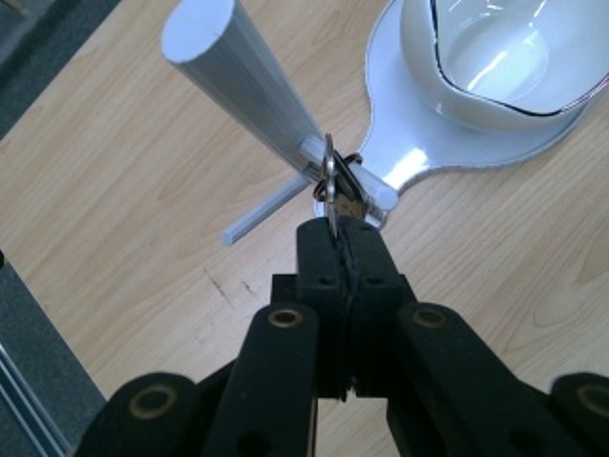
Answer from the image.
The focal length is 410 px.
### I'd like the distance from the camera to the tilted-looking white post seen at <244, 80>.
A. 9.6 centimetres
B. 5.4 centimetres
A

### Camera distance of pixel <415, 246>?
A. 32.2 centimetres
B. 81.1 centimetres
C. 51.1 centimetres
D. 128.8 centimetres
A

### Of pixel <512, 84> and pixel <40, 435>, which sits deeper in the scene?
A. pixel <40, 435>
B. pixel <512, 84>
A

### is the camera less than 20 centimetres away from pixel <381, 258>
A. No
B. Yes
B

